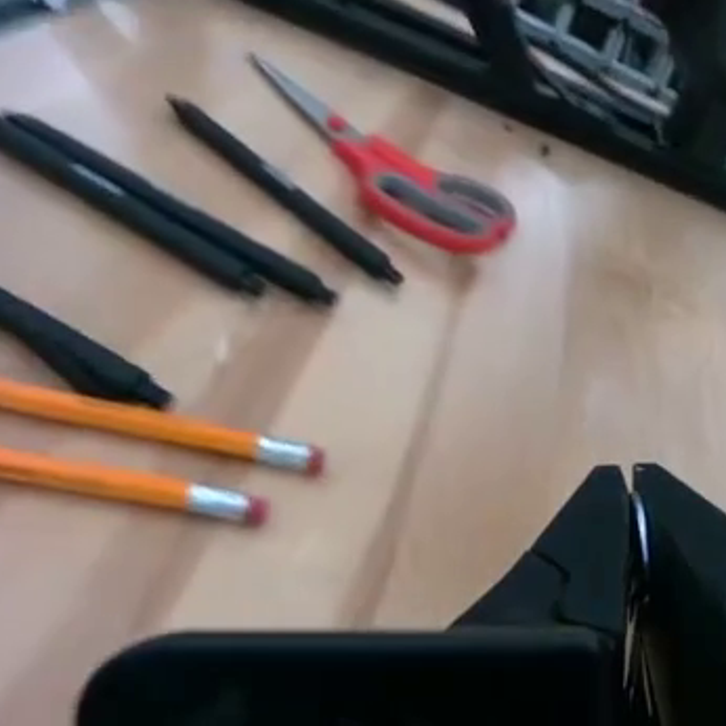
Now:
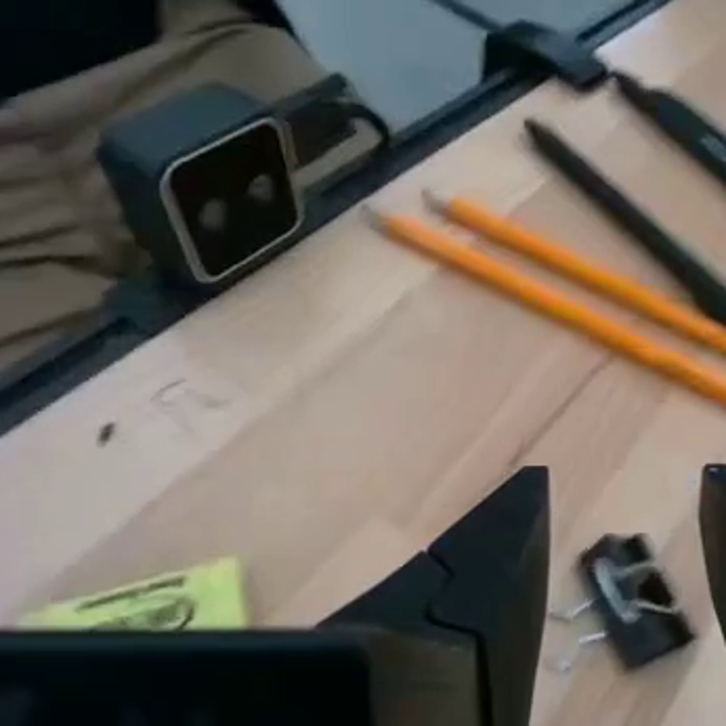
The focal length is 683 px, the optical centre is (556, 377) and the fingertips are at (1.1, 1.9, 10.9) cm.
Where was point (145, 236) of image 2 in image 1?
out of view
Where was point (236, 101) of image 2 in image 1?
out of view
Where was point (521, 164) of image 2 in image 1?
out of view
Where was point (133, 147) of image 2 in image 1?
out of view
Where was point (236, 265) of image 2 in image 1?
out of view
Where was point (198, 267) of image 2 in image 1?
out of view
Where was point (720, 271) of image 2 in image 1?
[97, 326]
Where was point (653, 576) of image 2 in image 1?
out of view
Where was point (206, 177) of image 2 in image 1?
out of view
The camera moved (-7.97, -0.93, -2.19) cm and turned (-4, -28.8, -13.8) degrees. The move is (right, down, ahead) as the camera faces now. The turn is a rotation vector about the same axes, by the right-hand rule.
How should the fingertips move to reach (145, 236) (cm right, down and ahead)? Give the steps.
Match in image 1: out of view, so can't triangulate
Depth by eye: about 19.7 cm
Right of the camera = (x - centre x) * depth / focal length = (145 - 556) * 19.7 / 683 = -11.9 cm
Down from the camera = (y - centre y) * depth / focal length = (236 - 377) * 19.7 / 683 = -4.1 cm
Offset = (right, down, depth) - fingertips = (-11.9, -4.1, 19.7) - (1.1, 1.9, 10.9) = (-13.0, -6.0, 8.8) cm
Between the fingers? no
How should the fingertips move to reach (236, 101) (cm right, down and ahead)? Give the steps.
Match in image 1: out of view, so can't triangulate
Depth by eye: about 19.3 cm
Right of the camera = (x - centre x) * depth / focal length = (236 - 556) * 19.3 / 683 = -9.0 cm
Down from the camera = (y - centre y) * depth / focal length = (101 - 377) * 19.3 / 683 = -7.8 cm
Offset = (right, down, depth) - fingertips = (-9.0, -7.8, 19.3) - (1.1, 1.9, 10.9) = (-10.1, -9.7, 8.4) cm
Between the fingers? no
